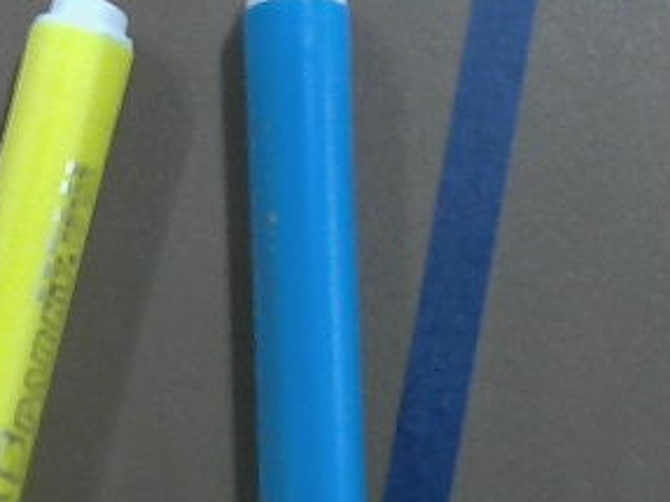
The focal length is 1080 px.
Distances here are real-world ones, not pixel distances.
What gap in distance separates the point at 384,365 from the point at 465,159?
0.034 m

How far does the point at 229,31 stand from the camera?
167mm

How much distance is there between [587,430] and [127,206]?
0.078 m

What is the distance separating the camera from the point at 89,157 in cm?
15.5

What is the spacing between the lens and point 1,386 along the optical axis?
0.495 ft

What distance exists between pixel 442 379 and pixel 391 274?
0.018m

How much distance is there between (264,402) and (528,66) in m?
0.066

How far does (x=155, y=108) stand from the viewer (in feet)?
0.544

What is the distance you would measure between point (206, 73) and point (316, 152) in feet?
0.084

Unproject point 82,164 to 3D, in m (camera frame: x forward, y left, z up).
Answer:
(0.154, 0.037, 0.013)

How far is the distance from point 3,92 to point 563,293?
9.2 cm

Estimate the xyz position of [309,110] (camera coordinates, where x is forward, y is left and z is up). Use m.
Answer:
(0.154, 0.004, 0.020)

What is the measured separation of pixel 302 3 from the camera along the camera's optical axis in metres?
0.154

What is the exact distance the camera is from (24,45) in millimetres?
165

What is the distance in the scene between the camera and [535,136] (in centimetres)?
17.0

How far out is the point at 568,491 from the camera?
0.550ft

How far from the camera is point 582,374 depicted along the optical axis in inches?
6.64

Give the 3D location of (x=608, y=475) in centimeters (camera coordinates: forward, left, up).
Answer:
(16.8, -4.1, -3.4)
